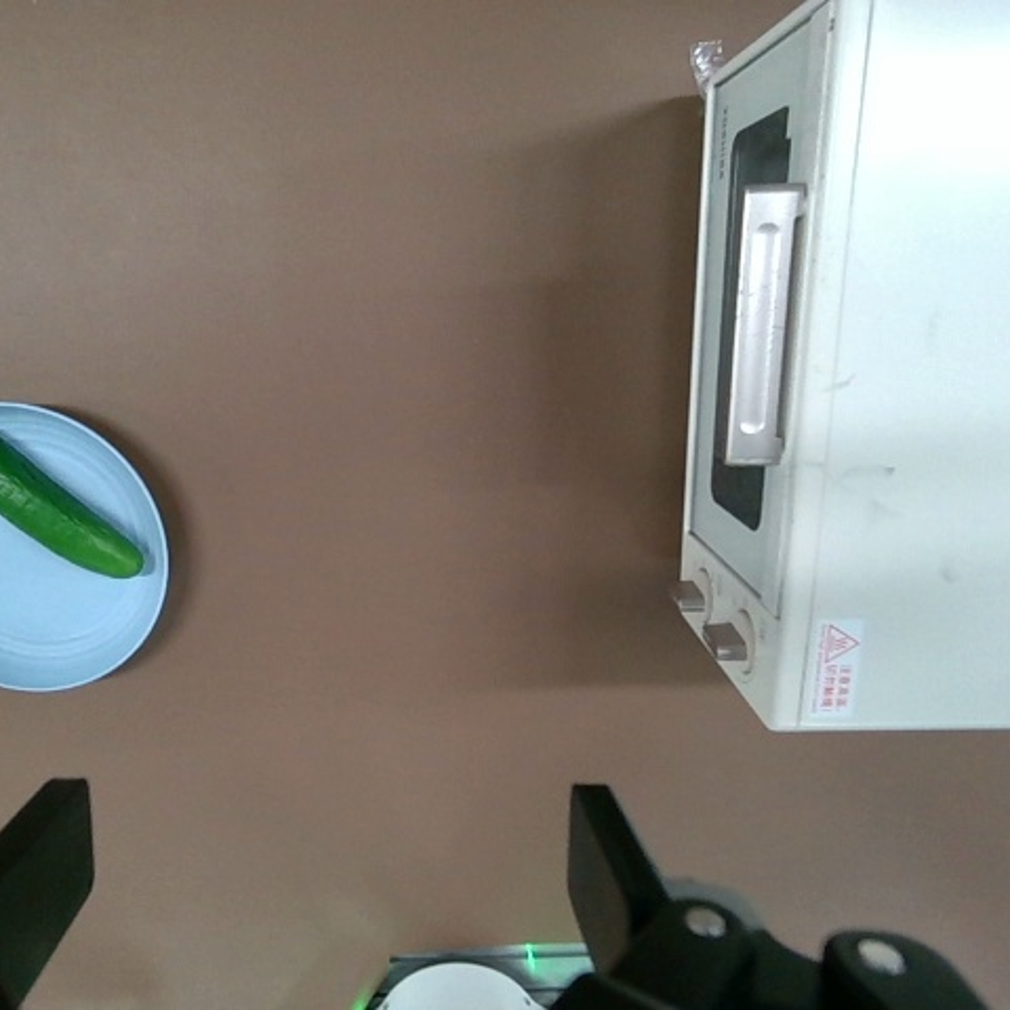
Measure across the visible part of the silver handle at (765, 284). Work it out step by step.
True size ≈ 13.2 cm
Edge pixels: (749, 463), (774, 185)
Size in pixels = sqrt((774 - 749)^2 + (463 - 185)^2) = 279 px
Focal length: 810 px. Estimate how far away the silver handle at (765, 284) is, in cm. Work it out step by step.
Distance from the camera = focal length * true size / size in pixels = 810 * 13.2 / 279 = 38.3 cm
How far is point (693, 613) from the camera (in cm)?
53.7
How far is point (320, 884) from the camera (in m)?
0.70
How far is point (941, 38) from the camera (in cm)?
33.6
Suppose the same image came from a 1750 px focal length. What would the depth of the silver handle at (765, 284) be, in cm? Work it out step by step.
Distance from the camera = focal length * true size / size in pixels = 1750 * 13.2 / 279 = 82.8 cm
